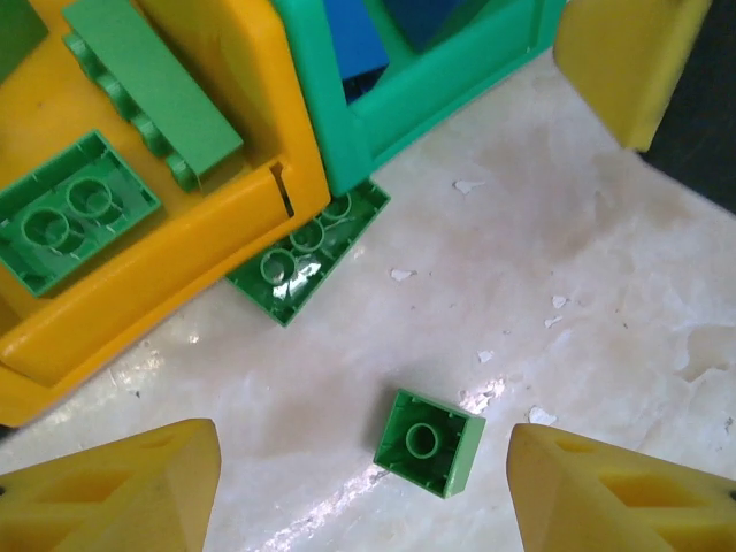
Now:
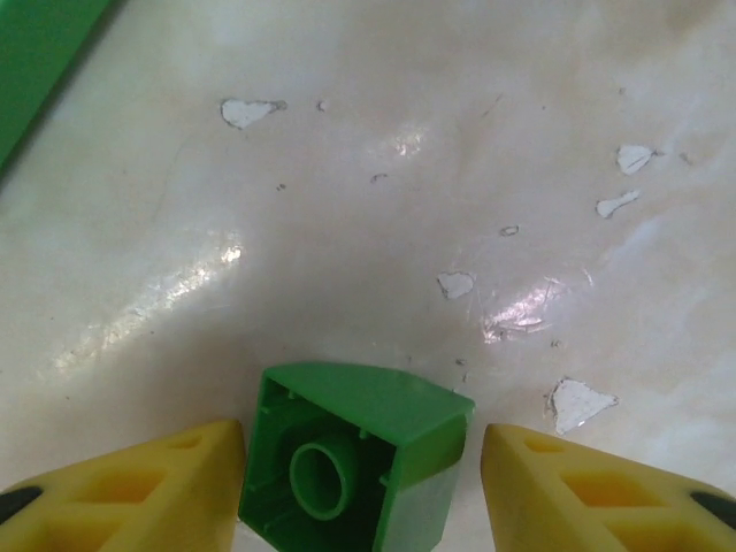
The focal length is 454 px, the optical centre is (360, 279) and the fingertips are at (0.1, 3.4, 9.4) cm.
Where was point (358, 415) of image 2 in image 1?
[448, 407]
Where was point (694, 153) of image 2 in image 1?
[583, 300]
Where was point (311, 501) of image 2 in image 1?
[415, 450]
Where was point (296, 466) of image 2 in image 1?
[410, 434]
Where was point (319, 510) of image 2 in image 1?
[419, 454]
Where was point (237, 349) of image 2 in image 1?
[387, 382]
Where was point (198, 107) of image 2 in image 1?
[381, 271]
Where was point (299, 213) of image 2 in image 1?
[419, 319]
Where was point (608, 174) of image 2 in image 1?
[549, 308]
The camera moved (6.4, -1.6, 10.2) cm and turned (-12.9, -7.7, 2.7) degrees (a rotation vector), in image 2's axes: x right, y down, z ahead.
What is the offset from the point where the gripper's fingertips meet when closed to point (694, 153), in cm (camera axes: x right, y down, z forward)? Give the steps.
Same point in image 1: (583, 300)
Lens distortion: small, but the shift is too small to rely on once the turn is undone
Estimated depth ≈ 9.9 cm
Right of the camera = (x - centre x) × depth / focal length = (694 - 360) × 9.9 / 454 = 7.3 cm
Down from the camera = (y - centre y) × depth / focal length = (153 - 279) × 9.9 / 454 = -2.7 cm
Offset = (right, down, depth) - fingertips = (7.3, -2.7, 9.9) - (0.1, 3.4, 9.4) = (7.2, -6.1, 0.5) cm
Between the fingers? no
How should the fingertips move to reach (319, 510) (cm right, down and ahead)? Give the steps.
Same point in image 1: (419, 454)
Lens distortion: small
Corrected for the turn = (419, 454) rotated by (12.9, 7.7, -2.7) degrees = (483, 343)
Shift in y = 343 - 510 = -167 px
Pixels from centre = 343 - 279 = 64 px
Depth = (focal length × move down - pixels from centre × move ahead) / shift = (454 × (-1.6) - 64 × 10.2) / (-167) = (-726.4 - 652.8) / (-167) = -1379.2 / (-167) = 8.3 cm
Right of the camera = (x - centre x) × depth / focal length = (319 - 360) × 8.3 / 454 = -0.7 cm
Down from the camera = (y - centre y) × depth / focal length = (510 - 279) × 8.3 / 454 = 4.2 cm
Offset = (right, down, depth) - fingertips = (-0.7, 4.2, 8.3) - (0.1, 3.4, 9.4) = (-0.8, 0.8, -1.1) cm
Between the fingers? yes
